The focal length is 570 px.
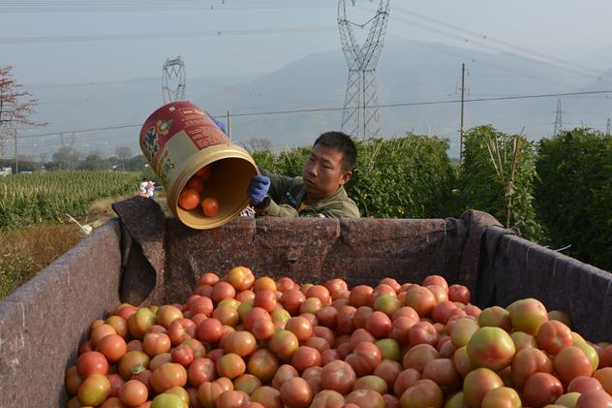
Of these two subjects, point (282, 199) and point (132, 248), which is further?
point (282, 199)

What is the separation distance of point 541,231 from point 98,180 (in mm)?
25905

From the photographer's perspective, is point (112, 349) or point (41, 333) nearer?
point (41, 333)

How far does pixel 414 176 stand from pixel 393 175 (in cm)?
88

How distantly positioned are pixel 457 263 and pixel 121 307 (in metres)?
1.91

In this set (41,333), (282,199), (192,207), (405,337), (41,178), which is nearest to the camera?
(41,333)

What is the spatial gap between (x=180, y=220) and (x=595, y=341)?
6.80 feet

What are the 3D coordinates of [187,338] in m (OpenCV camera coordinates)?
(-0.56, 0.64, 2.72)

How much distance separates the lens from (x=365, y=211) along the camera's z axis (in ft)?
30.4

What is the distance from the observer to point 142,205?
3274 mm

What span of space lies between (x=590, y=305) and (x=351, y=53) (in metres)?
46.2

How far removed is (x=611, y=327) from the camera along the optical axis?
7.48ft

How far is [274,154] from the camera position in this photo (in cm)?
1186

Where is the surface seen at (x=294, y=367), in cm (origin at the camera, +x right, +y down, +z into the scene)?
(-5, 72, 255)

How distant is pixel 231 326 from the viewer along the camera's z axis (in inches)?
115

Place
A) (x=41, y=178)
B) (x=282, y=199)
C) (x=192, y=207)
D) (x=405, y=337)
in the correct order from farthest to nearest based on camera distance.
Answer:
(x=41, y=178) → (x=282, y=199) → (x=192, y=207) → (x=405, y=337)

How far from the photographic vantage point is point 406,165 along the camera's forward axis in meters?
10.5

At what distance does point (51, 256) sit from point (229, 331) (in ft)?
27.2

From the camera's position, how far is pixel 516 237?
301 cm

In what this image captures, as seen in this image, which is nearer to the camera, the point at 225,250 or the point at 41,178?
the point at 225,250

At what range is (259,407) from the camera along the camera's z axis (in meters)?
2.17

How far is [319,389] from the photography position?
91.1 inches

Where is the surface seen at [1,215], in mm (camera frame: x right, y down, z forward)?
(-7662, 294, 14161)
